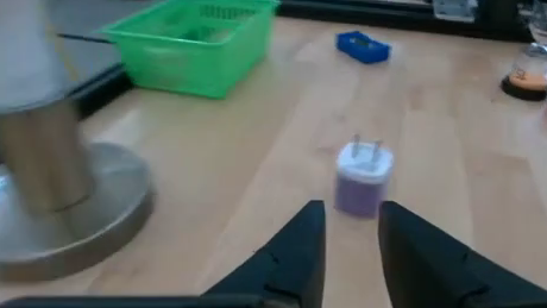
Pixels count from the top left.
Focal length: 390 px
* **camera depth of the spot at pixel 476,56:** 431 millimeters
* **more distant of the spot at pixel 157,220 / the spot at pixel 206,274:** the spot at pixel 157,220
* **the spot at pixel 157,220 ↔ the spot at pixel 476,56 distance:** 397 millimeters
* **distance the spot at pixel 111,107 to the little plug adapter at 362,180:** 238 millimeters
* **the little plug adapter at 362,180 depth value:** 210 millimeters
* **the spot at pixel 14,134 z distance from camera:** 189 millimeters
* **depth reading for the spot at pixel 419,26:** 502 millimeters
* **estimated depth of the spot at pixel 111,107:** 347 millimeters
